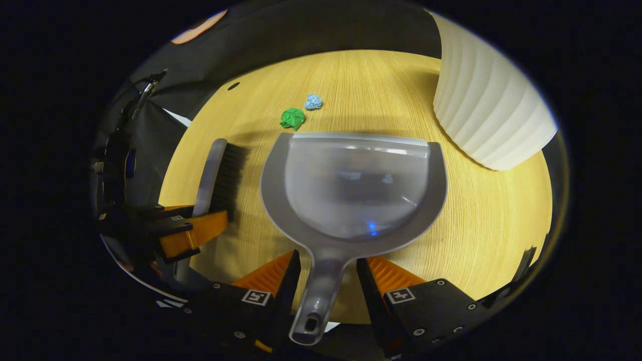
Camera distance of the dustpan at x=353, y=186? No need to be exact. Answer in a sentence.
That's 172 millimetres.

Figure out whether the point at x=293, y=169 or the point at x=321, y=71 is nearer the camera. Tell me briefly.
Going with the point at x=293, y=169.

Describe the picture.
A fisheye view shows a robot gripper at the handle of a grey dustpan on a wooden table, with a brush, two crumpled bits of paper and a ridged white container nearby.

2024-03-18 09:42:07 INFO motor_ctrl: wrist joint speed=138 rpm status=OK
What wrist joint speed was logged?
138 rpm

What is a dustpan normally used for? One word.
Cleaning

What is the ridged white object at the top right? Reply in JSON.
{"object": "white bin"}

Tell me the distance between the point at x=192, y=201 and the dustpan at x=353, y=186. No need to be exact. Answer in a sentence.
It's about 305 millimetres.

